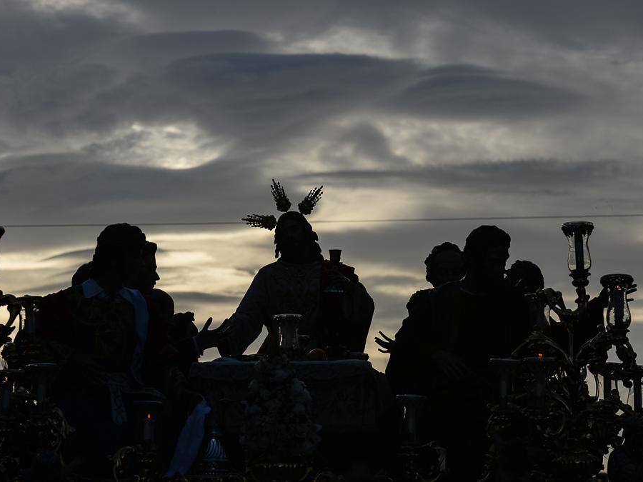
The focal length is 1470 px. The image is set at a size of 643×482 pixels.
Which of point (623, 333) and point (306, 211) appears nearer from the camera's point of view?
point (623, 333)

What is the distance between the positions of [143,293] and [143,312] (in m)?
1.44

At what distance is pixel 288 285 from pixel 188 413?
374 cm

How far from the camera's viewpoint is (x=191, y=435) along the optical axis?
16.8 metres

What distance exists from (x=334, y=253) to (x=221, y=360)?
11.8ft

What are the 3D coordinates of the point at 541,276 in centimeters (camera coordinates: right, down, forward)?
(309, 50, 2065)

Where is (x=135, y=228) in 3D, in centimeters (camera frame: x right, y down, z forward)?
(-227, -16, 1794)

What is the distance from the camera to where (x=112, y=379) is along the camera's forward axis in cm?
1717

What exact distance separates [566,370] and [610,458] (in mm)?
1061

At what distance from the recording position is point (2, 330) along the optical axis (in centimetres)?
1628

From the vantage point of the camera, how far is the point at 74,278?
63.8 feet

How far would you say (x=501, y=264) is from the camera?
18.4 metres

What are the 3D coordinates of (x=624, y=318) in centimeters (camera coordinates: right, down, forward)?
(331, 84, 1603)

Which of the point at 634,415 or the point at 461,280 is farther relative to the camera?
the point at 461,280

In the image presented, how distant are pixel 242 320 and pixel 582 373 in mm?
5564

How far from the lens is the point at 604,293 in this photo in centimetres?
1684

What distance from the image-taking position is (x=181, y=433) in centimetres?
1692

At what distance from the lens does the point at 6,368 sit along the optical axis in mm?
16455

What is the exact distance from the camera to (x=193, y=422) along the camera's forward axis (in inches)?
663

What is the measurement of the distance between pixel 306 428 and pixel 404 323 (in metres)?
3.85
